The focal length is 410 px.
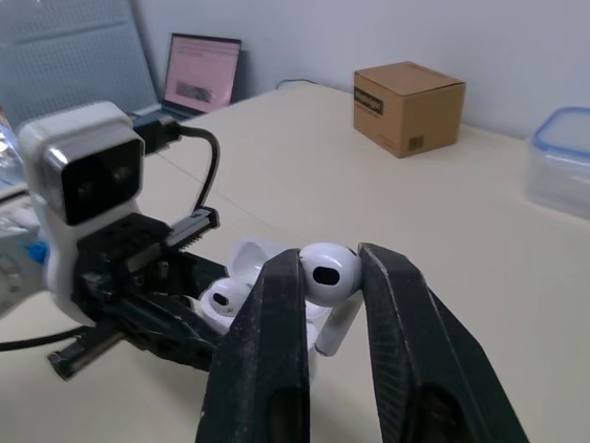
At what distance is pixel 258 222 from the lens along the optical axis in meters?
0.486

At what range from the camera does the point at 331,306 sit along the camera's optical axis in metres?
0.098

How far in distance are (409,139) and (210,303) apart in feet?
1.546

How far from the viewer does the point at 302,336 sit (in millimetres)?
66

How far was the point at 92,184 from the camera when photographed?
191 millimetres

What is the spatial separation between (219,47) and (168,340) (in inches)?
38.44

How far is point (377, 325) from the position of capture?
0.079m

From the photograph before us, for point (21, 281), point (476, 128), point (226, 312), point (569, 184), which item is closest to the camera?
point (226, 312)

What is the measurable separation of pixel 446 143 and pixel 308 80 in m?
0.398

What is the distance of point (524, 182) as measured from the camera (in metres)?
0.503

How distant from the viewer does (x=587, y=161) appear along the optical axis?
16.20 inches

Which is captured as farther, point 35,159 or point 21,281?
point 21,281

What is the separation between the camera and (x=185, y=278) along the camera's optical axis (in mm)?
224

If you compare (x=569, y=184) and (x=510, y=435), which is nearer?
(x=510, y=435)

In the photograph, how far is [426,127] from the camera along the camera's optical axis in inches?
22.35

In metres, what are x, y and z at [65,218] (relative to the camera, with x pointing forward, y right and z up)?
(0.190, -0.106, 0.001)

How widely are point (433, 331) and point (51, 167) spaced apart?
0.172 meters

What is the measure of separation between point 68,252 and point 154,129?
0.259 ft

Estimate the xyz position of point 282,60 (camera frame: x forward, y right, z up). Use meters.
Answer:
(0.912, -0.027, 0.359)

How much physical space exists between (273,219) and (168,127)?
0.260m

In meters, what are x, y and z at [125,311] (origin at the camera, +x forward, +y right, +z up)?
(0.187, -0.077, -0.041)

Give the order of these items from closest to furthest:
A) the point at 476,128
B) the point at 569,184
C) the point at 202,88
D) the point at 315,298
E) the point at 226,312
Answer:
the point at 315,298 < the point at 226,312 < the point at 569,184 < the point at 476,128 < the point at 202,88
